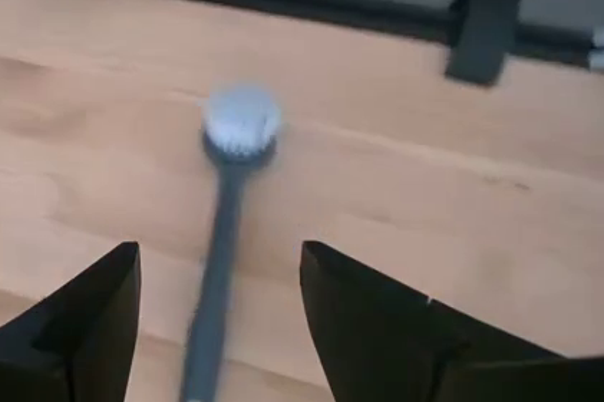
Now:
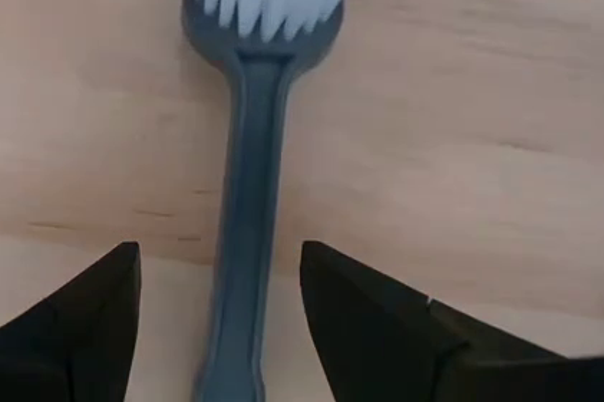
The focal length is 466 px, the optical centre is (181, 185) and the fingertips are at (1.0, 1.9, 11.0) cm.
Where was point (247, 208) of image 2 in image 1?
[228, 230]
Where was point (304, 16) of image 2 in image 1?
[249, 144]
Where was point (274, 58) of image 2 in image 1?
[239, 163]
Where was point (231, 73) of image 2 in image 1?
[220, 169]
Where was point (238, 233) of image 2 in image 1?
[218, 244]
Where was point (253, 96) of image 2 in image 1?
[228, 179]
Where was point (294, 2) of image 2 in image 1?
[244, 137]
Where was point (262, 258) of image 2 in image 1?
[233, 257]
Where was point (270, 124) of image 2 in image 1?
[235, 193]
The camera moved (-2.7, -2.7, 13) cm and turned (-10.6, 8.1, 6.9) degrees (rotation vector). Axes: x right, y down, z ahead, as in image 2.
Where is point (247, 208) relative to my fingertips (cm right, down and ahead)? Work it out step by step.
Match in image 1: (228, 230)
Lens distortion: small
Without the rotation = (228, 230) rotated by (10.6, -8.1, -6.9) degrees = (162, 142)
Shift in x = 162 - 247 = -85 px
Pixels from centre = 162 - 181 = -19 px
Depth = (focal length * move right - pixels from centre * move ahead) / shift = (466 * (-2.7) - (-19) * 13) / (-85) = (-1258.2 - (-247)) / (-85) = -1011.2 / (-85) = 11.9 cm
Right of the camera = (x - centre x) * depth / focal length = (247 - 181) * 11.9 / 466 = 1.7 cm
Down from the camera = (y - centre y) * depth / focal length = (208 - 185) * 11.9 / 466 = 0.6 cm
Offset = (right, down, depth) - fingertips = (1.7, 0.6, 11.9) - (1.0, 1.9, 11.0) = (0.7, -1.3, 0.9) cm
Between the fingers? maybe
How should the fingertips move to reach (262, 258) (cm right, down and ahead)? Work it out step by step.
Match in image 1: (233, 257)
Lens distortion: small
Without the rotation = (233, 257) rotated by (10.6, -8.1, -6.9) degrees = (170, 167)
Shift in x = 170 - 262 = -92 px
Pixels from centre = 170 - 181 = -11 px
Depth = (focal length * move right - pixels from centre * move ahead) / shift = (466 * (-2.7) - (-11) * 13) / (-92) = (-1258.2 - (-143)) / (-92) = -1115.2 / (-92) = 12.1 cm
Right of the camera = (x - centre x) * depth / focal length = (262 - 181) * 12.1 / 466 = 2.1 cm
Down from the camera = (y - centre y) * depth / focal length = (258 - 185) * 12.1 / 466 = 1.9 cm
Offset = (right, down, depth) - fingertips = (2.1, 1.9, 12.1) - (1.0, 1.9, 11.0) = (1.1, 0.0, 1.1) cm
Between the fingers? maybe
